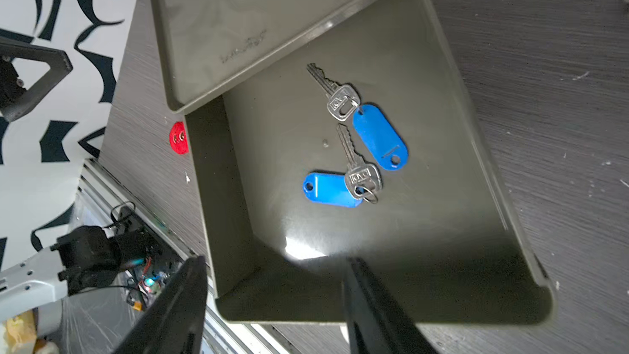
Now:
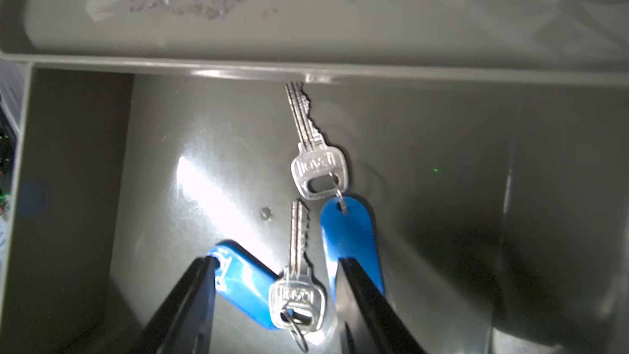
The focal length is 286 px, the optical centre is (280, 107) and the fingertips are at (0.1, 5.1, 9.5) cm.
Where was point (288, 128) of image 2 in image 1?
[317, 93]
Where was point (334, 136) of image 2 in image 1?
[341, 80]
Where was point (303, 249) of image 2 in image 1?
[352, 148]
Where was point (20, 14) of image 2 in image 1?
[173, 94]
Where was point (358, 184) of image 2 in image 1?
[364, 96]
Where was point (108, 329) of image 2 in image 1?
[266, 267]
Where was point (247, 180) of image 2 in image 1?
[307, 132]
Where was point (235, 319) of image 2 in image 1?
[334, 214]
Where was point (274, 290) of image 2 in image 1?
[347, 180]
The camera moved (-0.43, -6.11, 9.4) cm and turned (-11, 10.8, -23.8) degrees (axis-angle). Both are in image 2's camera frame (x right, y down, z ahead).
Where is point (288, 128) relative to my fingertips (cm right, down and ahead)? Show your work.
Same point in image 1: (317, 93)
Lens distortion: small
With the camera's turn undone = (317, 93) rotated by (11, -10.8, 23.8) degrees = (278, 44)
Shift in y = 44 - 128 = -84 px
Pixels from centre = 44 - 107 = -63 px
Depth = (focal length · move down - pixels from centre · move ahead) / shift = (286 · (-6.11) - (-63) · 9.4) / (-84) = (-1747.46 - (-592.2)) / (-84) = -1155.26 / (-84) = 13.8 cm
Right of the camera = (x - centre x) · depth / focal length = (288 - 280) · 13.8 / 286 = 0.4 cm
Down from the camera = (y - centre y) · depth / focal length = (128 - 107) · 13.8 / 286 = 1.0 cm
From the fingertips = (right, down, depth) - fingertips = (0.4, 1.0, 13.8) - (0.1, 5.1, 9.5) = (0.3, -4.1, 4.3) cm
Between the fingers? no
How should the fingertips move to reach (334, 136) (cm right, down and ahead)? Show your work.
Same point in image 1: (341, 80)
Lens distortion: small
With the camera's turn undone = (341, 80) rotated by (11, -10.8, 23.8) degrees = (306, 42)
Shift in y = 42 - 136 = -94 px
Pixels from centre = 42 - 107 = -65 px
Depth = (focal length · move down - pixels from centre · move ahead) / shift = (286 · (-6.11) - (-65) · 9.4) / (-94) = (-1747.46 - (-611)) / (-94) = -1136.46 / (-94) = 12.1 cm
Right of the camera = (x - centre x) · depth / focal length = (334 - 280) · 12.1 / 286 = 2.3 cm
Down from the camera = (y - centre y) · depth / focal length = (136 - 107) · 12.1 / 286 = 1.2 cm
From the fingertips = (right, down, depth) - fingertips = (2.3, 1.2, 12.1) - (0.1, 5.1, 9.5) = (2.2, -3.9, 2.6) cm
Between the fingers? no
